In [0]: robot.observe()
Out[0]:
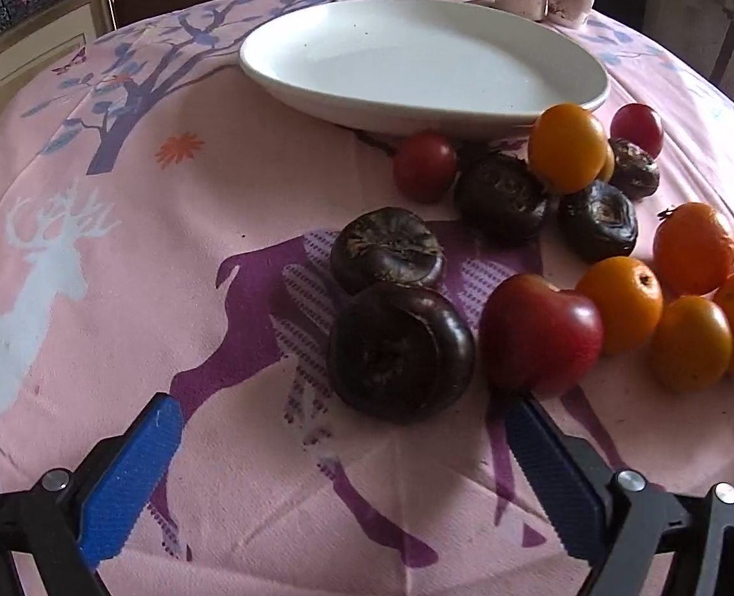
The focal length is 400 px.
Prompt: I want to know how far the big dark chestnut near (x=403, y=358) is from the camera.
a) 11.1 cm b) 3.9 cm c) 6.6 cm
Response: a) 11.1 cm

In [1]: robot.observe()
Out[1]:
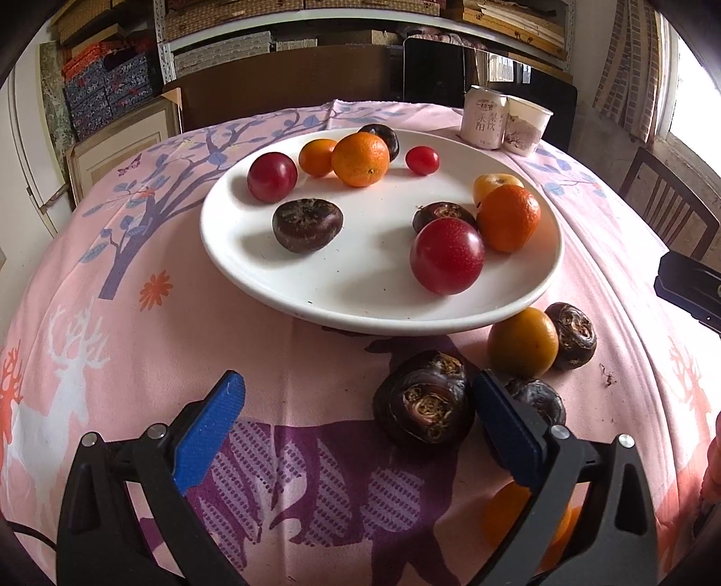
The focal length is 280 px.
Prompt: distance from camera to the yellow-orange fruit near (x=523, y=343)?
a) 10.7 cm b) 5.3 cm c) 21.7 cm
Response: a) 10.7 cm

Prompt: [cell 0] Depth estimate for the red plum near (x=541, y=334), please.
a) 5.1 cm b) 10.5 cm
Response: b) 10.5 cm

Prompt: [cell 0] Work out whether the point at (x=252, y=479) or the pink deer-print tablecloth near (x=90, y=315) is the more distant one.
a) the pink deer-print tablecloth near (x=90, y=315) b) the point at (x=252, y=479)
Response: a) the pink deer-print tablecloth near (x=90, y=315)

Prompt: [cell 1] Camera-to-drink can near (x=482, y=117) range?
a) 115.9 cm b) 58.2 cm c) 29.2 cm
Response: c) 29.2 cm

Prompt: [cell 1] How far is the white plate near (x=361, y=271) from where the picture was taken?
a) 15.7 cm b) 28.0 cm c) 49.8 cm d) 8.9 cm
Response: a) 15.7 cm

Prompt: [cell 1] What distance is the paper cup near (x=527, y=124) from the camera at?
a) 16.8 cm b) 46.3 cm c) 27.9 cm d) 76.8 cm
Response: c) 27.9 cm

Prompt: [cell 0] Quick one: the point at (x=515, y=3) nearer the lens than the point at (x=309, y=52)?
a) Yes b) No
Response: b) No

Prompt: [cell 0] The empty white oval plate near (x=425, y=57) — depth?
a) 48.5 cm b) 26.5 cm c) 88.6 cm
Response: b) 26.5 cm

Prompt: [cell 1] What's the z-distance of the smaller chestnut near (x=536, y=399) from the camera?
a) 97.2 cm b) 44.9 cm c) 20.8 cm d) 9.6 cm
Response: d) 9.6 cm

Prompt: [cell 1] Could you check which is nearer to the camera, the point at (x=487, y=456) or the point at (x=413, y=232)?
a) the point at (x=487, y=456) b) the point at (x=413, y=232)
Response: a) the point at (x=487, y=456)

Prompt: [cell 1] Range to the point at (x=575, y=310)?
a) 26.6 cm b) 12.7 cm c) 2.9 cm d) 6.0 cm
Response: b) 12.7 cm

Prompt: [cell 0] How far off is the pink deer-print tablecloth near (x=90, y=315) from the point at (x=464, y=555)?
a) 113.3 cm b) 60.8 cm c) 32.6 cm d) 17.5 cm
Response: d) 17.5 cm

